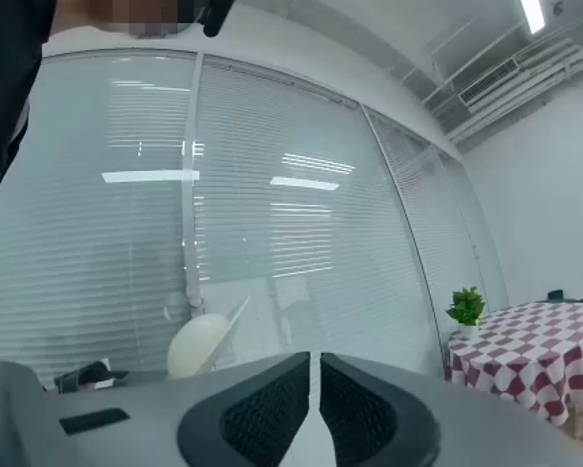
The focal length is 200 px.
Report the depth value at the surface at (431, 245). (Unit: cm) roughly 114 centimeters
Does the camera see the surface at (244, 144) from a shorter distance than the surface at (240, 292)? no
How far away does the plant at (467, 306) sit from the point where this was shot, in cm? roughly 72 centimeters
